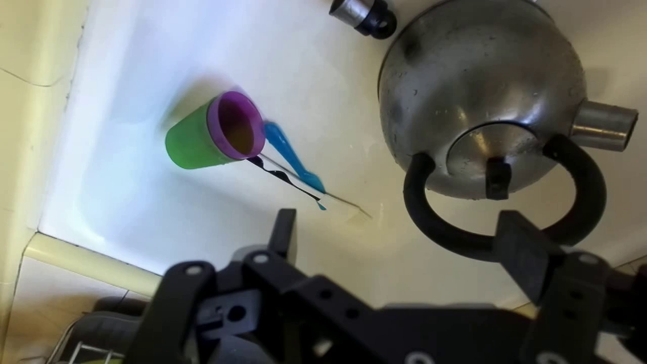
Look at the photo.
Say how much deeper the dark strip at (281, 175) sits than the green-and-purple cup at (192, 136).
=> Approximately 0.101 m
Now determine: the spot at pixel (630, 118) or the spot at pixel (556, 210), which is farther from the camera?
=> The spot at pixel (556, 210)
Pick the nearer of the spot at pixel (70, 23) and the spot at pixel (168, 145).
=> The spot at pixel (70, 23)
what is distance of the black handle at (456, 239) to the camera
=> Approximately 0.265 m
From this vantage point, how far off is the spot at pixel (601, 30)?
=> Approximately 0.356 m
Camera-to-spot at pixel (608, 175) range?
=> Approximately 0.370 m
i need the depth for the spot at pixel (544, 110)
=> Approximately 0.290 m
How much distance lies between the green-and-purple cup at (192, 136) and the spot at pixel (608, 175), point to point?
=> Approximately 0.436 m
